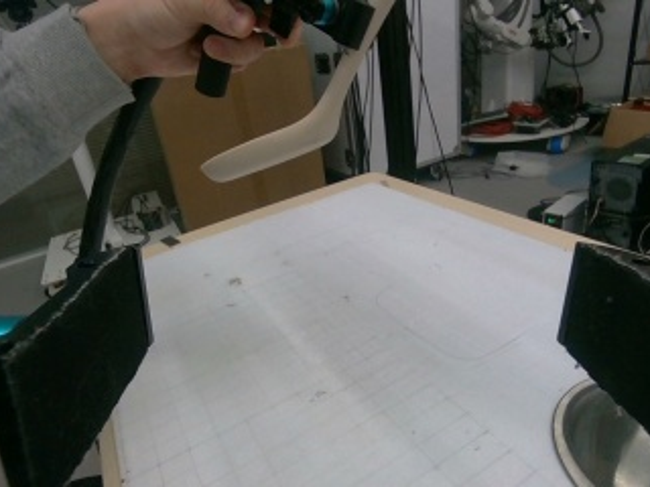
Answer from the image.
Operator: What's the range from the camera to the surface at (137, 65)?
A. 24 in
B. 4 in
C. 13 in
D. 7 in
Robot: C
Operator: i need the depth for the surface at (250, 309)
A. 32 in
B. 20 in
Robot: B
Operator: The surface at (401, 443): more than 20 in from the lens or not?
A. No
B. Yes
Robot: A
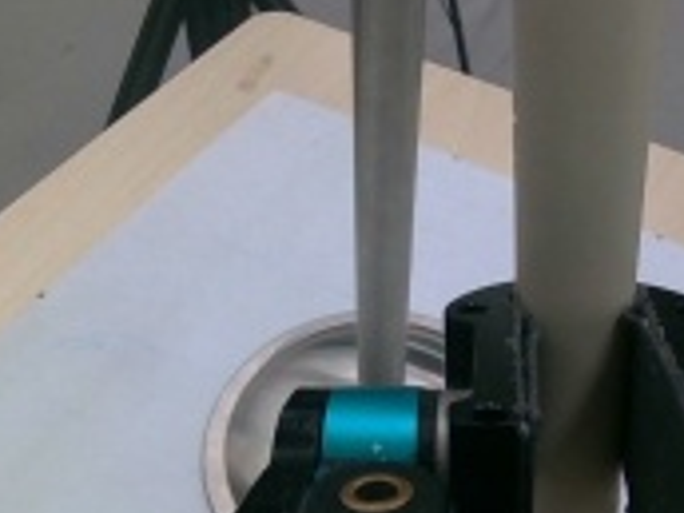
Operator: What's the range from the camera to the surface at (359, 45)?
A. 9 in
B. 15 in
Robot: A
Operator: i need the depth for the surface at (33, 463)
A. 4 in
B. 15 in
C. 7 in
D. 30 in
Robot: B
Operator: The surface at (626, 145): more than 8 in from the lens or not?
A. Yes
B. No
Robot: B
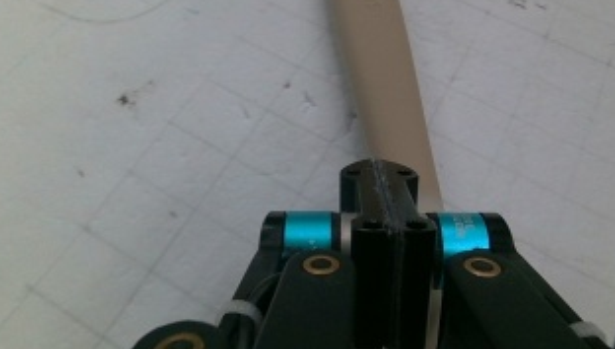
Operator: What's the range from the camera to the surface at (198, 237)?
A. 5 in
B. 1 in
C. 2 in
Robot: A
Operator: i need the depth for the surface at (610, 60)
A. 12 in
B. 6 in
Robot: B
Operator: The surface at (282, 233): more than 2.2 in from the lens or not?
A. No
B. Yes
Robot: B
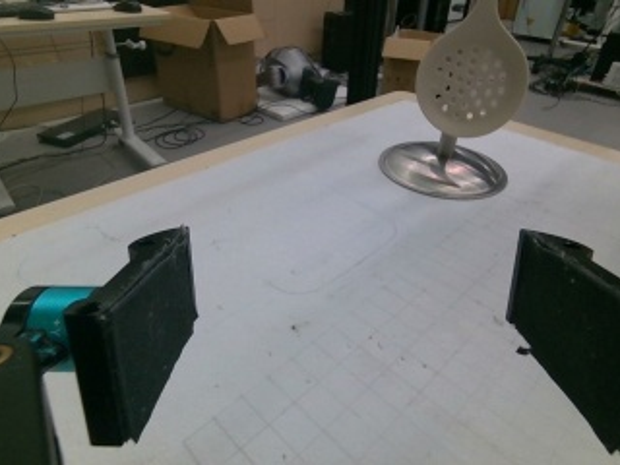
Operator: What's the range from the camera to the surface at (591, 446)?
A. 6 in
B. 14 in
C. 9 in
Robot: C
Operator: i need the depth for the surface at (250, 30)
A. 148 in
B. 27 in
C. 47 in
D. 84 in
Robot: D
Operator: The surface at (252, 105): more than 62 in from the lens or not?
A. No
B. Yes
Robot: B
